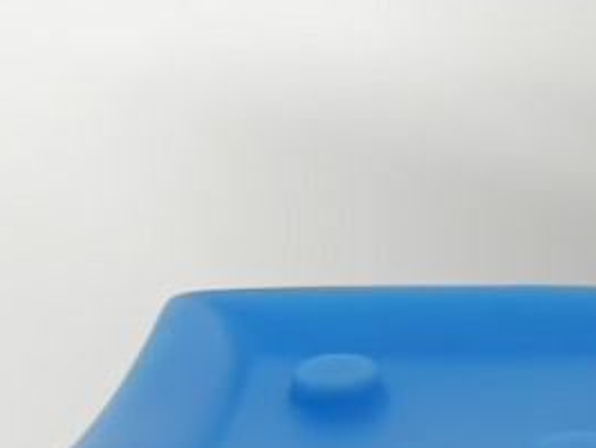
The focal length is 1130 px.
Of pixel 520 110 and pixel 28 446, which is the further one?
pixel 28 446

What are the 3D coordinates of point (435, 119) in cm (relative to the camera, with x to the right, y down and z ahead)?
(2.9, -2.2, 23.9)

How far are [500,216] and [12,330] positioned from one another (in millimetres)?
111

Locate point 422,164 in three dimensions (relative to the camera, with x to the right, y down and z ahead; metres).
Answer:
(0.026, -0.013, 0.242)

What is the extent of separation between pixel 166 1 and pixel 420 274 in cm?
7.7

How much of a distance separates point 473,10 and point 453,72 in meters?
0.013

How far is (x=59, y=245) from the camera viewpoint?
0.843ft

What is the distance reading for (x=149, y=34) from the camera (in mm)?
244

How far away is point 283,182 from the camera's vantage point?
247 mm

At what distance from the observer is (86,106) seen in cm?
25.0

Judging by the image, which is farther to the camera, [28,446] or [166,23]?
[28,446]

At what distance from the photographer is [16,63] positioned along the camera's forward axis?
250 millimetres

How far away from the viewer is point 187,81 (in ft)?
0.805

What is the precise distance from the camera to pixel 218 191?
0.249 m

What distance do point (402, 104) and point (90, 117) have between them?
0.065 m

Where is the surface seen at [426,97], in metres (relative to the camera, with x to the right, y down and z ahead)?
(0.027, -0.027, 0.239)

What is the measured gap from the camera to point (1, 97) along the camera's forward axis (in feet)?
0.826

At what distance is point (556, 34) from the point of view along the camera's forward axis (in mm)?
232

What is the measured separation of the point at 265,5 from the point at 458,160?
5.1cm

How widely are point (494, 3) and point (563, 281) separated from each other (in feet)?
0.203
